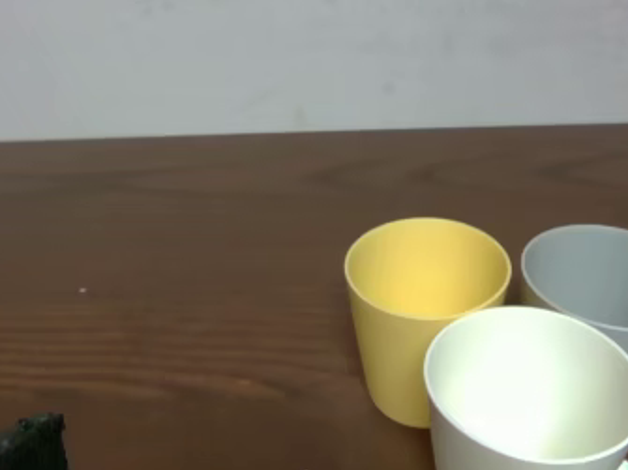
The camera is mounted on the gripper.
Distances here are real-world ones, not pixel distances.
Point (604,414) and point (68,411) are 26 centimeters apart.
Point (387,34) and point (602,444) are 42 centimeters apart.
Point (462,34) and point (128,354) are 39 centimeters apart.
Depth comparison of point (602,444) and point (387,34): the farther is point (387,34).
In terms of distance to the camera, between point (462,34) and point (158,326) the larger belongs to point (462,34).
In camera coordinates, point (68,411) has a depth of 33 centimeters.
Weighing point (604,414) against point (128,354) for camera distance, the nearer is point (604,414).
